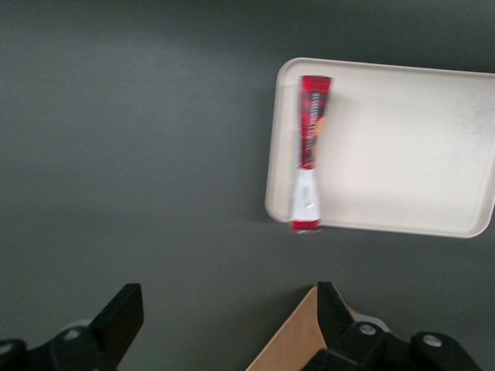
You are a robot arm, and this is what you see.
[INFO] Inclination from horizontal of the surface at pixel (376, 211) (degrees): 0
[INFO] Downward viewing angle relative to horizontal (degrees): 79
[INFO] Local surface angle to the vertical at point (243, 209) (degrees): 90
